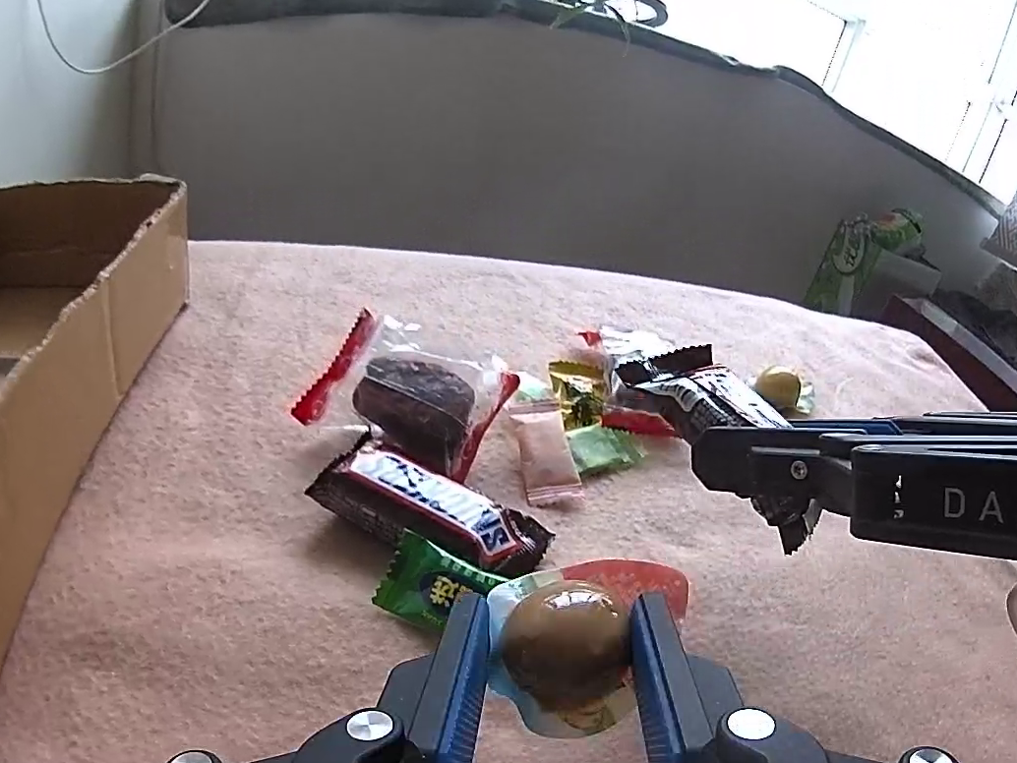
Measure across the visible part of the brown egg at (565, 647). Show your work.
True size ≈ 2.6 cm
Edge pixels: (561, 583), (569, 710)
Apparent size = √((569 - 561)² + (710 - 583)²) = 127 px
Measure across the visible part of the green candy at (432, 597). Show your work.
True size ≈ 2.3 cm
Edge pixels: (419, 625), (453, 557)
Apparent size = √((453 - 419)² + (625 - 557)²) = 76 px
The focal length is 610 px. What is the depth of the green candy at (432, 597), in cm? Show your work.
Depth = focal length · true size / apparent size = 610 · 2.3 / 76 = 18.5 cm
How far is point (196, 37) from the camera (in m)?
0.500
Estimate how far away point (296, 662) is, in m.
0.150
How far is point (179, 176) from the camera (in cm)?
61.4
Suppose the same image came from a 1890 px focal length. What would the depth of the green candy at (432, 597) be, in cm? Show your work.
Depth = focal length · true size / apparent size = 1890 · 2.3 / 76 = 57.2 cm
